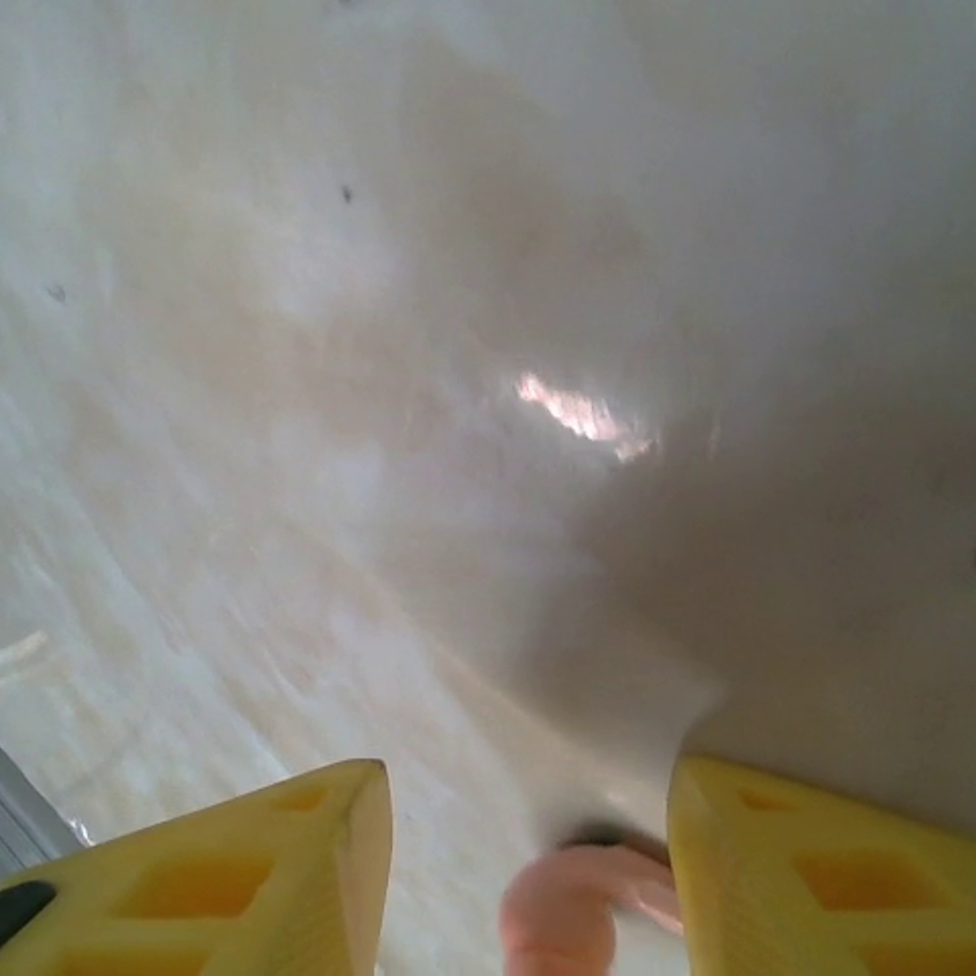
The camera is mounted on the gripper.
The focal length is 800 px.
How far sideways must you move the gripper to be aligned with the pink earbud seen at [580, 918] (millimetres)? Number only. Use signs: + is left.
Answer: -6
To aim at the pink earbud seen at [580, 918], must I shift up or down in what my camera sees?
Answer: down
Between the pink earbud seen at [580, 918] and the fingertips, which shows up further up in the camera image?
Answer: the fingertips
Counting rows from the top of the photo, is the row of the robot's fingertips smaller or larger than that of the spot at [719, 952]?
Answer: smaller
